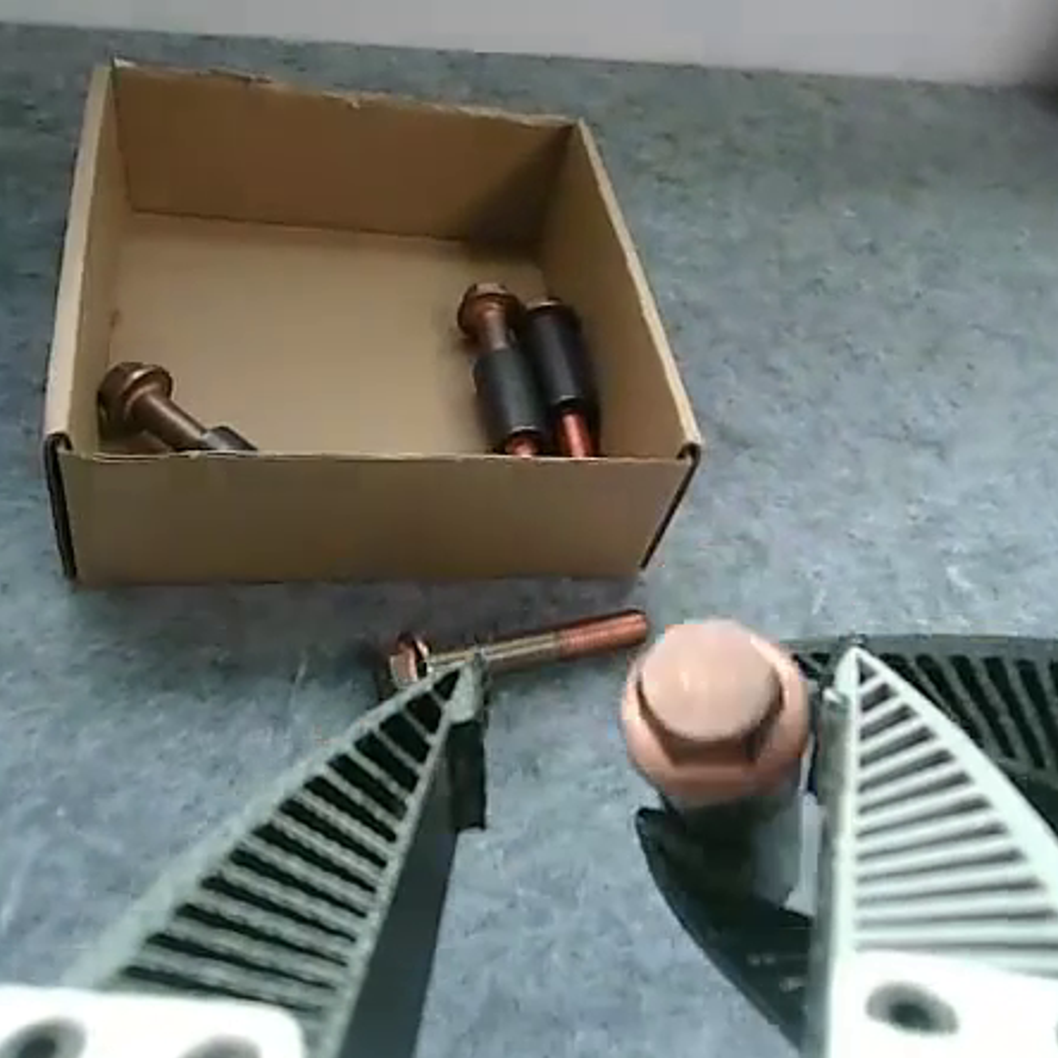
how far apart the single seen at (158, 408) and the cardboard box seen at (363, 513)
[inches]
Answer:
2.6 in
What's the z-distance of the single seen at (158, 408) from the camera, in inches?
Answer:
11.0 in
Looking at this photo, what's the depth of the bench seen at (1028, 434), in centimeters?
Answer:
39.1 cm
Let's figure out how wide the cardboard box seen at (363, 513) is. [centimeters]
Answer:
15.2 cm
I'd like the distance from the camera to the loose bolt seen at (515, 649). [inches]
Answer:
10.6 in
